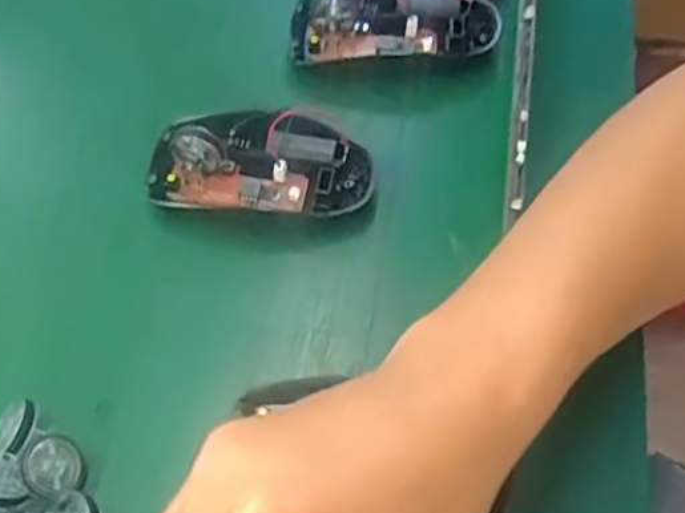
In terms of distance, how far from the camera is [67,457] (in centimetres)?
28.5

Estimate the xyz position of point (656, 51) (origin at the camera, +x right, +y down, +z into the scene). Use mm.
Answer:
(253, -164, 693)

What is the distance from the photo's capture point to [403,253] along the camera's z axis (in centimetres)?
37.3

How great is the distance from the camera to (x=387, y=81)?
0.41 m

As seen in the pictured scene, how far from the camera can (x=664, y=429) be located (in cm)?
116.6

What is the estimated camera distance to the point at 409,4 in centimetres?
42.5

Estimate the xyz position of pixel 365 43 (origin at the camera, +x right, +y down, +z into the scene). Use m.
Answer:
(0.010, -0.109, 0.424)

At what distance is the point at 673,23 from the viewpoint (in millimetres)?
728

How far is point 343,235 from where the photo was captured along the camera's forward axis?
1.198 feet

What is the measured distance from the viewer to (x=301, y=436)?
20.3 cm

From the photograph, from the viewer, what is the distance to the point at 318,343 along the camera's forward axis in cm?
32.9

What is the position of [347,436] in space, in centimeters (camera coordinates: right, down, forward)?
(0.1, 4.9, 20.5)
